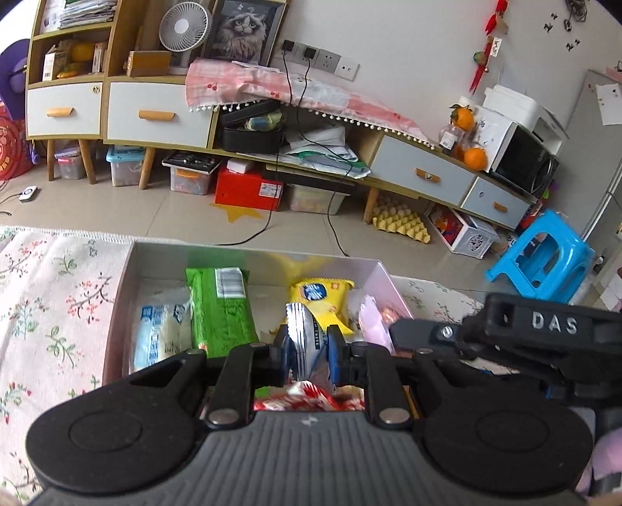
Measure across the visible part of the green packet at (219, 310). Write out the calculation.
Actual span ≈ 4.2 cm
Opposite edges: (191, 313), (250, 307)
Span in the image = sqrt((250 - 191)^2 + (313 - 307)^2) = 59 px
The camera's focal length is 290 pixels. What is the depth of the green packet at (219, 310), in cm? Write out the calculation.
Depth = focal length * actual span / span in the image = 290 * 4.2 / 59 = 20.6 cm
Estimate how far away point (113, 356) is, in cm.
14.1
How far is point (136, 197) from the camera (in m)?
0.84
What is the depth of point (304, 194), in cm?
100.6
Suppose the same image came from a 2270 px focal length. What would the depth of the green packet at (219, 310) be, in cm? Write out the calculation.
Depth = focal length * actual span / span in the image = 2270 * 4.2 / 59 = 161.6 cm
